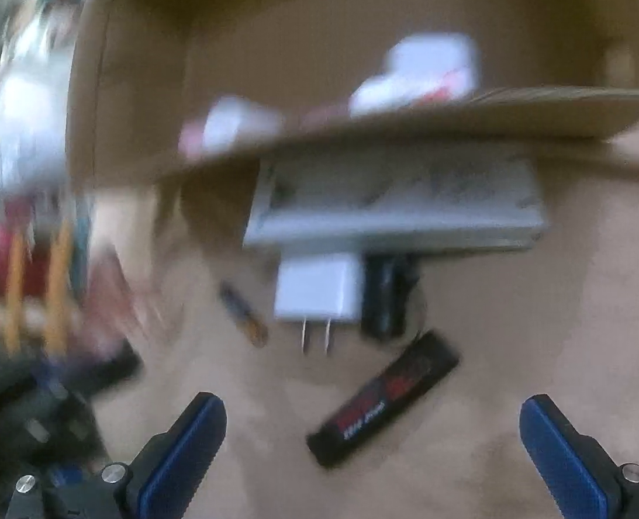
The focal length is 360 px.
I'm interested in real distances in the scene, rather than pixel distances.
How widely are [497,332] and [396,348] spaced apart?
44mm

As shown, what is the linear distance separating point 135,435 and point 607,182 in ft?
1.151

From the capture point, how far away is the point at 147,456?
2.81 inches

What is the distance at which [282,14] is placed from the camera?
0.649ft

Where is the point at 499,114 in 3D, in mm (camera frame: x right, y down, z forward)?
(46, -40, 82)

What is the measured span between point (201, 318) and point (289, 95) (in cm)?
14.5

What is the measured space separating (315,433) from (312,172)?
11.8 cm

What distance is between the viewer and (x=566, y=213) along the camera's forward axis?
0.399ft

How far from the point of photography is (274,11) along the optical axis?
0.201 m

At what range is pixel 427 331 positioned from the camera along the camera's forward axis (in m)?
0.144

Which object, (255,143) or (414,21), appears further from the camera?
(414,21)

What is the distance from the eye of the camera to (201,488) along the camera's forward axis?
19.7 centimetres

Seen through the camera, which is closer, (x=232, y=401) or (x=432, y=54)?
(x=432, y=54)

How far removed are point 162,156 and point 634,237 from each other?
0.281 metres

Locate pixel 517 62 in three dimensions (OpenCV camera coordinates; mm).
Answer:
(90, -99, 136)

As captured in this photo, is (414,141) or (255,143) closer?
(255,143)

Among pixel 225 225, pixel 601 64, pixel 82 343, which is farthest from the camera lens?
pixel 225 225

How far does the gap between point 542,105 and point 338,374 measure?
0.138m

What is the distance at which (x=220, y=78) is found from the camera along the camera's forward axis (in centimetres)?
23.0

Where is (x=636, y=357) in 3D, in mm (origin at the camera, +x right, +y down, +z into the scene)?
(122, 36, 95)

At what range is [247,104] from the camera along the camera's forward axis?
21.9 cm

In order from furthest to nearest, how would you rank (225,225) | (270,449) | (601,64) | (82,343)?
(225,225) → (270,449) → (82,343) → (601,64)

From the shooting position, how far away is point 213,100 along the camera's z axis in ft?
0.772
